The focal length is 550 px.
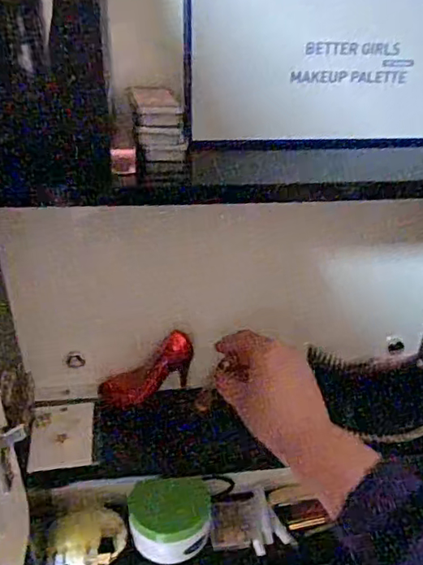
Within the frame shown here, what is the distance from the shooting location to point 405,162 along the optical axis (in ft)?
1.494

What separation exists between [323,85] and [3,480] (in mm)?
390

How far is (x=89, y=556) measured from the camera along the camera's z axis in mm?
605

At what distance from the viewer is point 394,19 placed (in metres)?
0.406

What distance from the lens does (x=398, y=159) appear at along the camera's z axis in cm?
45.2

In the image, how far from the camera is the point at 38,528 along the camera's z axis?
59.7 centimetres

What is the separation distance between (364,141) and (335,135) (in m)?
0.027

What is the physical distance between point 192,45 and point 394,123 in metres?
0.168

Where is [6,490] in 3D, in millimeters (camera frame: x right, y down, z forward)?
(-162, 165, 434)

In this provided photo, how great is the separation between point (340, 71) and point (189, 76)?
0.112 m

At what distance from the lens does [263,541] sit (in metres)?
0.639

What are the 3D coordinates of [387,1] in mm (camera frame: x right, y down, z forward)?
(125, -198, 401)

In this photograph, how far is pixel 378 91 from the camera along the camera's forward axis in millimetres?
427

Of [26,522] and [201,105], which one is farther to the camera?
[26,522]

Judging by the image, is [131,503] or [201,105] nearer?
[201,105]

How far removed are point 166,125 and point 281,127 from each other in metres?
0.096

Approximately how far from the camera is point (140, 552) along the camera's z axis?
2.020 ft

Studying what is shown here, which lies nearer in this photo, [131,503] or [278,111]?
[278,111]

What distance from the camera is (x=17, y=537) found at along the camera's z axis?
0.461 metres

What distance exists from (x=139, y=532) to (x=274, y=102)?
0.480m

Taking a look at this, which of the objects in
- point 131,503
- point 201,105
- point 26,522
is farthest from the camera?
point 131,503

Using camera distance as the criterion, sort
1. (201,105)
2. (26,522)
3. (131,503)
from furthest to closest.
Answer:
1. (131,503)
2. (26,522)
3. (201,105)

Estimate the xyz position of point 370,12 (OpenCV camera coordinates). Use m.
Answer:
(0.114, -0.191, 0.403)
